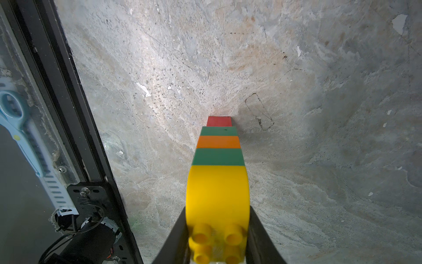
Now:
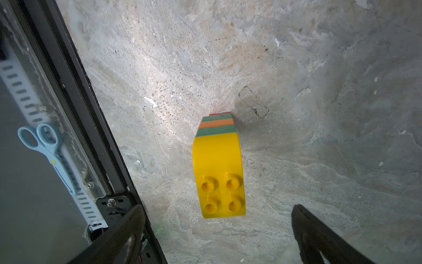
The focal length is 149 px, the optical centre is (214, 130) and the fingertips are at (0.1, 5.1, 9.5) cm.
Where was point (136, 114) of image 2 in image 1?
[124, 100]
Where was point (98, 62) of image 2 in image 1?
[83, 29]
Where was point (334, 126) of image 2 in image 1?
[336, 151]
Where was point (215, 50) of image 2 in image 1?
[228, 45]
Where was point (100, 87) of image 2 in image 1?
[83, 61]
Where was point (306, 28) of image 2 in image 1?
[333, 41]
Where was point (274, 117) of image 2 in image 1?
[277, 132]
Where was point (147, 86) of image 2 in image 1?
[142, 70]
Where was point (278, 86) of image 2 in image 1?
[289, 100]
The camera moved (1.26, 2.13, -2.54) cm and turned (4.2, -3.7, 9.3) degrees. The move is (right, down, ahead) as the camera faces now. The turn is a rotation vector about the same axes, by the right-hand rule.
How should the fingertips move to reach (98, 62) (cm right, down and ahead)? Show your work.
Match in image 1: (83, 29)
Lens distortion: small
Without the rotation = (83, 29) rotated by (-4.2, 3.7, -9.3) degrees = (92, 68)
Parallax in x = 92 − 98 = -6 px, too small to triangulate
Estimated depth ≈ 22.2 cm
Right of the camera ≈ -17.5 cm
Down from the camera ≈ -9.5 cm
From the fingertips = (right, down, depth) − fingertips = (-17.5, -9.5, 22.2) − (0.1, 5.1, 9.5) = (-17.6, -14.6, 12.7) cm
Between the fingers? no
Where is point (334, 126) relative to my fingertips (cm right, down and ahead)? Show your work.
Match in image 1: (336, 151)
Lens distortion: small
Without the rotation = (336, 151) rotated by (-4.2, 3.7, -9.3) degrees = (357, 142)
Parallax in x = 357 − 334 = 23 px
Pixels from centre = 357 − 214 = 143 px
Depth = (focal length × move right − pixels from centre × move ahead) ÷ parallax = (149 × 1.26 − 143 × (-2.54)) ÷ 23 = (187.74 − (-363.22)) ÷ 23 = 550.96 ÷ 23 = 24.0 cm
Right of the camera = (x − centre x) × depth ÷ focal length = (334 − 214) × 24.0 ÷ 149 = 19.3 cm
Down from the camera = (y − centre y) × depth ÷ focal length = (126 − 130) × 24.0 ÷ 149 = -0.6 cm
From the fingertips = (right, down, depth) − fingertips = (19.3, -0.6, 24.0) − (0.1, 5.1, 9.5) = (19.2, -5.7, 14.5) cm
Between the fingers? no
